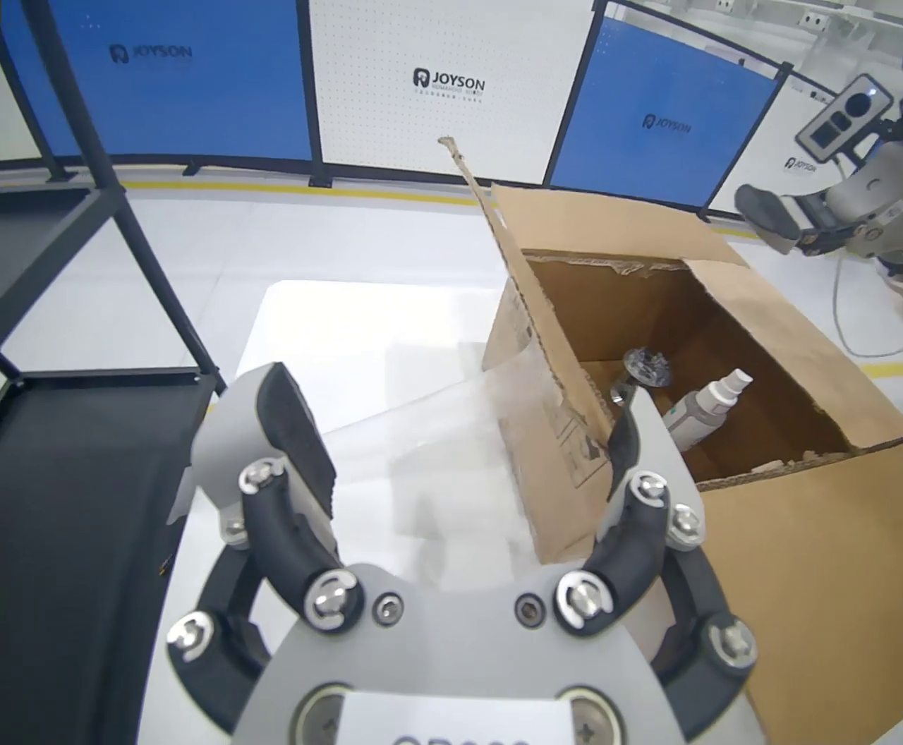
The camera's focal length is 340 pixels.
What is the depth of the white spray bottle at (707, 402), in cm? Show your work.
Real size ~ 3.6 cm
Edges: (698, 390), (722, 424)
Size in pixels = sqrt((722 - 698)**2 + (424 - 390)**2) = 42 px
Depth = focal length * real size / size in pixels = 340 * 3.6 / 42 = 29.1 cm
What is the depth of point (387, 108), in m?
1.87
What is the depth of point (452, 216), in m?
2.09
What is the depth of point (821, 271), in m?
2.62
